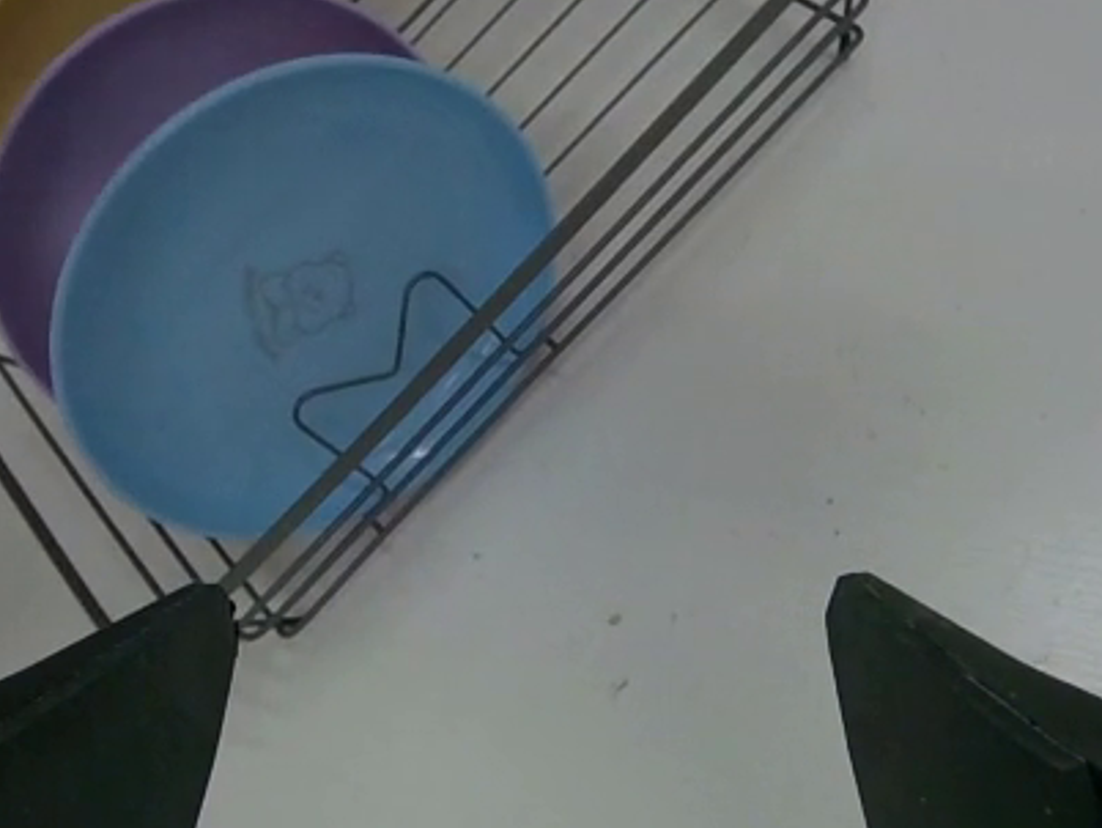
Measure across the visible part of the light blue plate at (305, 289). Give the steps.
Actual size ≈ 18.2 cm
Edge pixels: (85, 454), (457, 82)
Size in the image = √((457 - 85)² + (454 - 82)²) = 526 px
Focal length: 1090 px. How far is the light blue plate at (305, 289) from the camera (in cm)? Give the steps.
Distance from the camera = focal length · actual size / size in the image = 1090 · 18.2 / 526 = 37.7 cm
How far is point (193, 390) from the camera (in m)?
0.393
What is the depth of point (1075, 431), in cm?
40.3
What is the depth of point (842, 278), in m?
0.454
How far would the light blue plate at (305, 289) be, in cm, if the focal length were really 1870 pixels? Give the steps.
Distance from the camera = focal length · actual size / size in the image = 1870 · 18.2 / 526 = 64.7 cm
